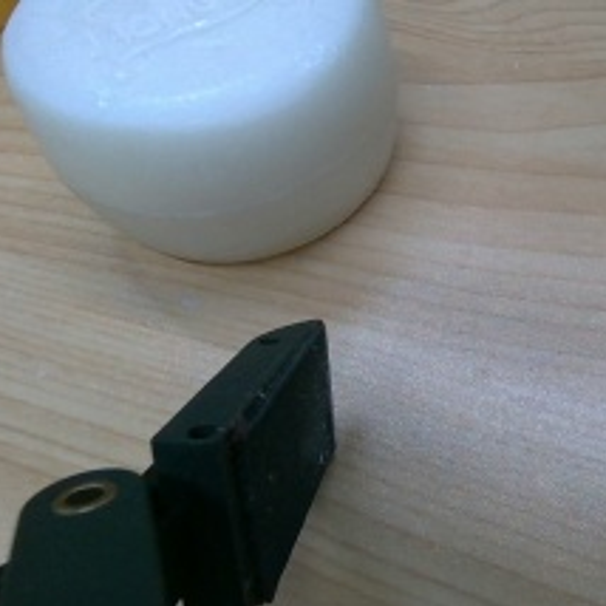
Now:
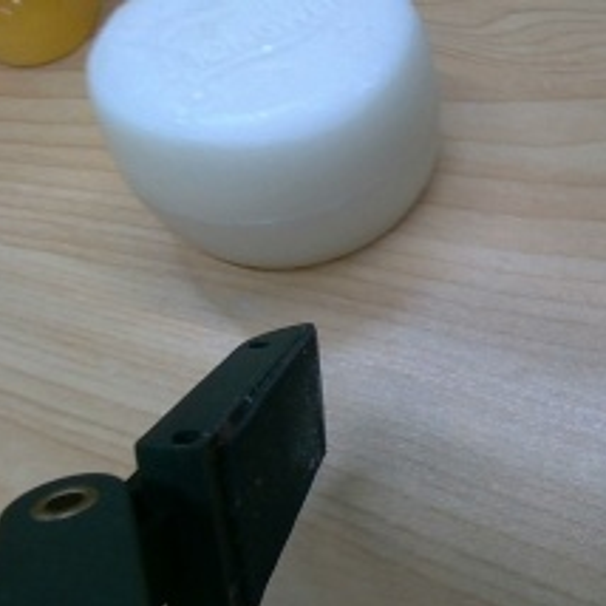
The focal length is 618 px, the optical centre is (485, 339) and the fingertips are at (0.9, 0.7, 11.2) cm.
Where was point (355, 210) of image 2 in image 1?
[301, 201]
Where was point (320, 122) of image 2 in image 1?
[257, 104]
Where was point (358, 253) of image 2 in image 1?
[309, 246]
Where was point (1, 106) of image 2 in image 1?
out of view
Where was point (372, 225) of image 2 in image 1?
[324, 216]
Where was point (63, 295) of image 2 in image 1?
out of view
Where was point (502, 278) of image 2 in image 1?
[464, 274]
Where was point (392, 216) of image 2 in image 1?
[346, 207]
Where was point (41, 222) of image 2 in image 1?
out of view
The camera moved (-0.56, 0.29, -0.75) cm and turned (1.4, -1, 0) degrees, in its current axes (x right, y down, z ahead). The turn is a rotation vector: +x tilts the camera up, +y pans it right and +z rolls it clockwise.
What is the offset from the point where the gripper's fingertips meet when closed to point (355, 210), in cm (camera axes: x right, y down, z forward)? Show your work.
In image 1: (301, 201)
Lens distortion: small
Without the rotation = (301, 201) rotated by (-1.4, 1, 0) degrees = (314, 217)
Disparity in x = 314 - 355 = -41 px
Pixels from centre = 314 - 485 = -171 px
Depth = (focal length × move right - pixels from centre × move ahead) / disparity = (618 × (-0.56) - (-171) × (-0.75)) / (-41) = (-346.08 - 128.25) / (-41) = -474.33 / (-41) = 11.6 cm
Right of the camera = (x - centre x) × depth / focal length = (355 - 485) × 11.6 / 618 = -2.4 cm
Down from the camera = (y - centre y) × depth / focal length = (210 - 339) × 11.6 / 618 = -2.4 cm
From the fingertips = (right, down, depth) - fingertips = (-2.4, -2.4, 11.6) - (0.9, 0.7, 11.2) = (-3.3, -3.1, 0.4) cm
Between the fingers? no
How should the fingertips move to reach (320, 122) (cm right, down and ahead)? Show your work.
In image 1: (257, 104)
Lens distortion: small
Without the rotation = (257, 104) rotated by (-1.4, 1, 0) degrees = (271, 123)
Disparity in x = 271 - 320 = -49 px
Pixels from centre = 271 - 485 = -214 px
Depth = (focal length × move right - pixels from centre × move ahead) / disparity = (618 × (-0.56) - (-214) × (-0.75)) / (-49) = (-346.08 - 160.5) / (-49) = -506.58 / (-49) = 10.3 cm
Right of the camera = (x - centre x) × depth / focal length = (320 - 485) × 10.3 / 618 = -2.8 cm
Down from the camera = (y - centre y) × depth / focal length = (122 - 339) × 10.3 / 618 = -3.6 cm
From the fingertips = (right, down, depth) - fingertips = (-2.8, -3.6, 10.3) - (0.9, 0.7, 11.2) = (-3.7, -4.3, -0.9) cm
Between the fingers? no
